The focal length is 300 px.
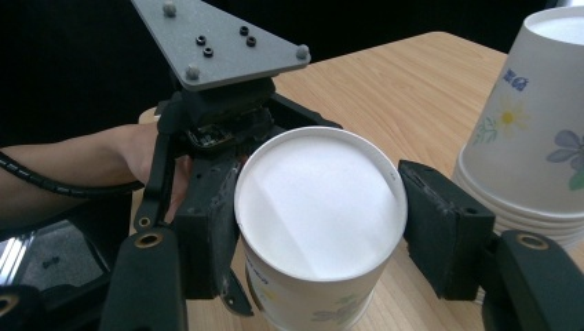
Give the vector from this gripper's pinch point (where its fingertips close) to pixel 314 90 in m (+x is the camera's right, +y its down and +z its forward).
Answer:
(0.029, -0.126, 0.369)

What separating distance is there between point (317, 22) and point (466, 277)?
1176 millimetres

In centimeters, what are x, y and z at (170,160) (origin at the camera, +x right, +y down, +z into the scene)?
(-6.6, -0.2, 16.2)

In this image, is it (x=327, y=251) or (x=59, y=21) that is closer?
(x=327, y=251)

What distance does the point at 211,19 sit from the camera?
0.483 feet

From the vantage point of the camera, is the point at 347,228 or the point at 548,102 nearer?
the point at 347,228

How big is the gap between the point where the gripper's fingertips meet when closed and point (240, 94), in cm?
7.5

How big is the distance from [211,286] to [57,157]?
25.9cm

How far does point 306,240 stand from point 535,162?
4.96 inches

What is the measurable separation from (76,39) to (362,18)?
95.4 cm

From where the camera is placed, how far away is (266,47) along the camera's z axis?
148 mm

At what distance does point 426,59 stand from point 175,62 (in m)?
0.489

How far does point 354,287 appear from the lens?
78mm

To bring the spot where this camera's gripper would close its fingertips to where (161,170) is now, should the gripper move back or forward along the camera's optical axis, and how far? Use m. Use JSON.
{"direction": "forward", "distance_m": 0.041}

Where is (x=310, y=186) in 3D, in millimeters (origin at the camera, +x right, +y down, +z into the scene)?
(6, 6, 89)

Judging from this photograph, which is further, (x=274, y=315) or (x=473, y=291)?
(x=274, y=315)

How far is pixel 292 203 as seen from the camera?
0.086 metres

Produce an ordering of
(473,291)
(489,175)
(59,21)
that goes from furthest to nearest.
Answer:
1. (59,21)
2. (489,175)
3. (473,291)

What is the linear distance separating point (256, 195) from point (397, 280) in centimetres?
18.9

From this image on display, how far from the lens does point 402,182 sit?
0.091 meters

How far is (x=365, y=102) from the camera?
0.433m

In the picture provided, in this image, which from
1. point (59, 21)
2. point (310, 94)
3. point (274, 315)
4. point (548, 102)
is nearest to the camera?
point (274, 315)

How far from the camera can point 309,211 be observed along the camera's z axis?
85 millimetres

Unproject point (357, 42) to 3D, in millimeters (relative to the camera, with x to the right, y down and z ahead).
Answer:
(280, -521, 1265)

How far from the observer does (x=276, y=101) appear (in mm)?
194

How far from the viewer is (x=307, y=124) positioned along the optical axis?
0.623 ft

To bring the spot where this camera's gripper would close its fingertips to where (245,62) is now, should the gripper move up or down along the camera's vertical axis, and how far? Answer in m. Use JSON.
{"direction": "up", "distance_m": 0.055}
